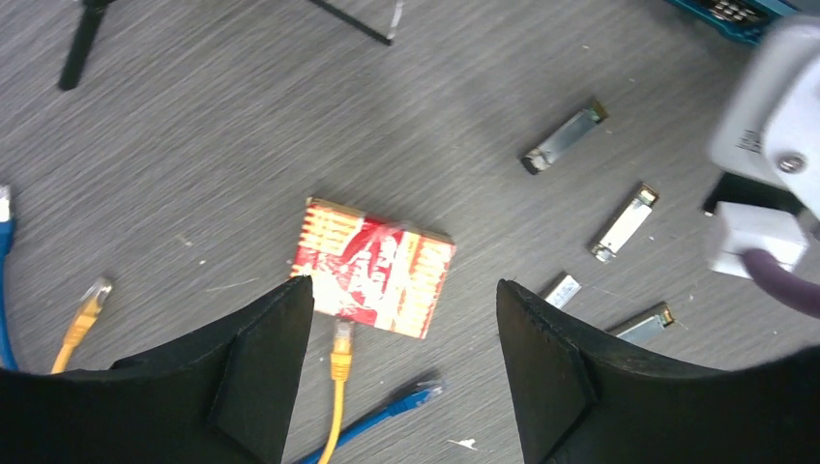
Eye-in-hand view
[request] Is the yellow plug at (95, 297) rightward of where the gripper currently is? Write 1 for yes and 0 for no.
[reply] 0
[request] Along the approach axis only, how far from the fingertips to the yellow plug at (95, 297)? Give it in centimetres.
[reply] about 5.5 centimetres
